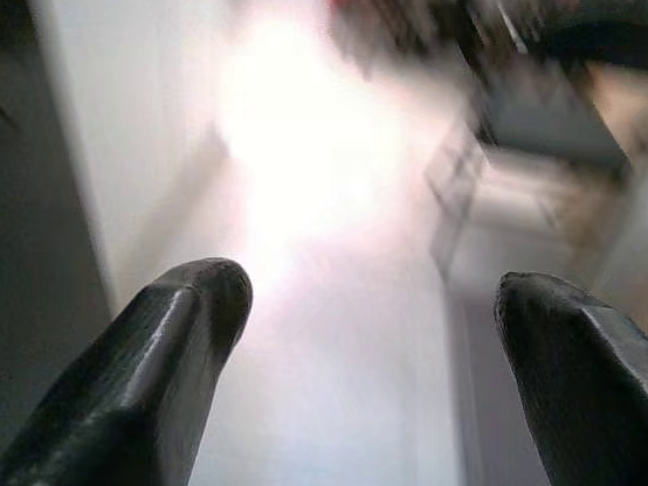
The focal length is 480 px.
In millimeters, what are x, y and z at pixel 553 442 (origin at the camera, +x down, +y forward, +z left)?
(33, 76, -37)

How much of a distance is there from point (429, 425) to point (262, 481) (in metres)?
0.338

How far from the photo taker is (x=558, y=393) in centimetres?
7.5

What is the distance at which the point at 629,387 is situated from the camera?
0.061 meters

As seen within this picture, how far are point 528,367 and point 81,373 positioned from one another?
0.239ft

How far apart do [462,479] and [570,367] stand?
0.929 metres

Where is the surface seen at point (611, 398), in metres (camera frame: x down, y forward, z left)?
(0.021, 0.063, -0.039)

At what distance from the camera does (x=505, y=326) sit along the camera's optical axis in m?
0.096

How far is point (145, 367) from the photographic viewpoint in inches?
2.41

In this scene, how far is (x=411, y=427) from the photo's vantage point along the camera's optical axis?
929 millimetres

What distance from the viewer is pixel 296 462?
2.847 feet

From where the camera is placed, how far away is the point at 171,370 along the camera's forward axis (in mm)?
64

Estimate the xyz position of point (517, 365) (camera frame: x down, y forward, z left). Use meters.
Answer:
(0.024, 0.090, -0.037)

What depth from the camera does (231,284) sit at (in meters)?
0.097

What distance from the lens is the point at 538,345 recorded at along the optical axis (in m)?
0.082

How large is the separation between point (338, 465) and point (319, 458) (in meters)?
0.037
